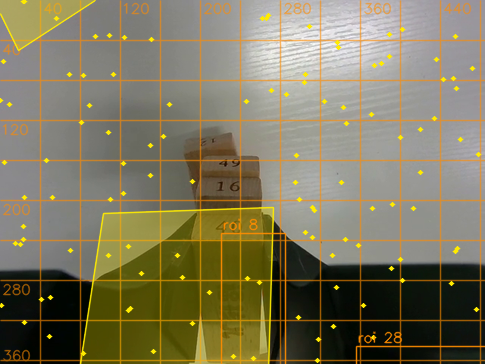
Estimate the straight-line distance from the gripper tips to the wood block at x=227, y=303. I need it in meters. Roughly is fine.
0.04 m.
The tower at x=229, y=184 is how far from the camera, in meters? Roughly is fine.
0.12 m.
